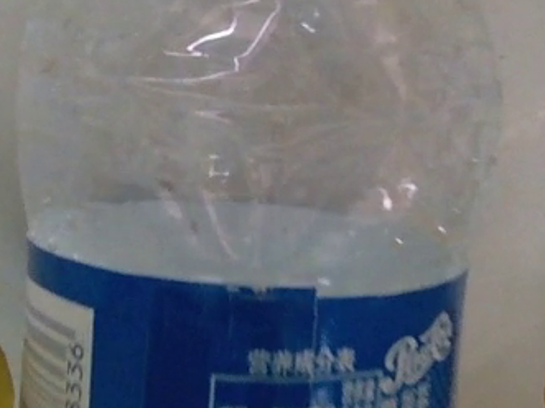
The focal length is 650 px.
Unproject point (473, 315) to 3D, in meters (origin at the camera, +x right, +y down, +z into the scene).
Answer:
(0.042, 0.023, 0.139)

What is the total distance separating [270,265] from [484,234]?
8.4cm

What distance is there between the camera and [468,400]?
0.144 meters

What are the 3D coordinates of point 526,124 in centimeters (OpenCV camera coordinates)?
(5.1, -1.6, 13.0)

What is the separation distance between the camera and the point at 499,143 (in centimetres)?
12.9

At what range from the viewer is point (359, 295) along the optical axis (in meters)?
0.063

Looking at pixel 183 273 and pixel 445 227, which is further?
pixel 445 227

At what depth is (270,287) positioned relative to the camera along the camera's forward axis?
0.199 ft

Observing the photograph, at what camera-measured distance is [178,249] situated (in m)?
0.063

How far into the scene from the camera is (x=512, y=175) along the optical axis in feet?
0.433

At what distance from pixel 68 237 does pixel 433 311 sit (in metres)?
0.038

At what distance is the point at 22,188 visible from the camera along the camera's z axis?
4.26 inches

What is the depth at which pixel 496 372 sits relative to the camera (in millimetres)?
144

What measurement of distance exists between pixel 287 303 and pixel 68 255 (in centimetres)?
2.2

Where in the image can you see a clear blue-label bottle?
[251, 231]

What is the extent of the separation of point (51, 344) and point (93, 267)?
0.010 m
